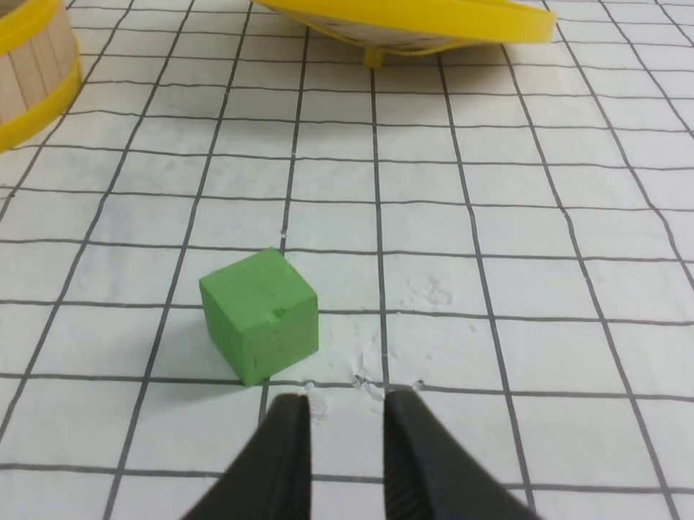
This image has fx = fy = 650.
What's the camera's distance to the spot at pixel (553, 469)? approximately 0.24 m
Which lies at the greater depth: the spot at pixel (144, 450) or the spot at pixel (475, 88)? the spot at pixel (475, 88)
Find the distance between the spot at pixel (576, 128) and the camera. approximately 0.41 m
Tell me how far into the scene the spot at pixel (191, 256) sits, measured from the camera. approximately 0.32 m
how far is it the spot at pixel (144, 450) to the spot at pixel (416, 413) approximately 0.17 m
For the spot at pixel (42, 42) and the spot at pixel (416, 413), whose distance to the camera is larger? the spot at pixel (42, 42)
